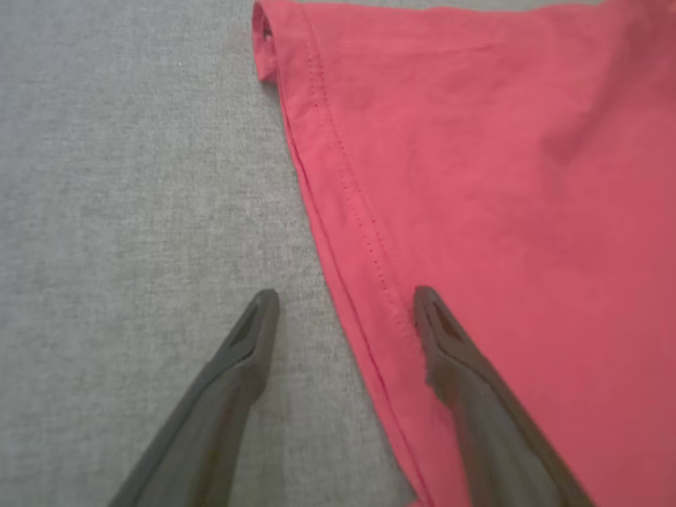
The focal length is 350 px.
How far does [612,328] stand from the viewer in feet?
0.345

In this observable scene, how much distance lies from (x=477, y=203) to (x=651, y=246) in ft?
0.218

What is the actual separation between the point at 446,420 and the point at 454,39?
0.153 m

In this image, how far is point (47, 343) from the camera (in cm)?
8.8

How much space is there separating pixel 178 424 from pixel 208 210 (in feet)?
0.220

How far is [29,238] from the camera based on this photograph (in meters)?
0.099

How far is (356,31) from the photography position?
142 millimetres

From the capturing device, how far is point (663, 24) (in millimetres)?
157

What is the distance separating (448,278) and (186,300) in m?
0.078

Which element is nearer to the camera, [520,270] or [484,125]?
[520,270]

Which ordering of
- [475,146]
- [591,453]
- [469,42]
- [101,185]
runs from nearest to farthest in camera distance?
[591,453]
[101,185]
[475,146]
[469,42]

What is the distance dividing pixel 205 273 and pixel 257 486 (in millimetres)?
58

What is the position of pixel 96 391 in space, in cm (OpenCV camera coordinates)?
(-6.1, 3.5, 8.5)

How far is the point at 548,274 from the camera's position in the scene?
0.111 m

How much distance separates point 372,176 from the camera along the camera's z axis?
12.1 centimetres

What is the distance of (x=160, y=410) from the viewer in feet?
0.278

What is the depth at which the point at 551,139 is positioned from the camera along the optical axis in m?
0.133

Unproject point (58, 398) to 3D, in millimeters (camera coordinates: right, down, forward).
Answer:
(-70, 36, 83)

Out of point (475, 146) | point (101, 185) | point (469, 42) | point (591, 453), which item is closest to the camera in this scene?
point (591, 453)

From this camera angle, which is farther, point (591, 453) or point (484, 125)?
point (484, 125)

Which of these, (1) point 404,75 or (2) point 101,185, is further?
(1) point 404,75

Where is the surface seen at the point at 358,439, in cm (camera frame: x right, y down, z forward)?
(0.6, 5.0, 8.9)

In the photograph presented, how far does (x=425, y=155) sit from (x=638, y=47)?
0.427 feet
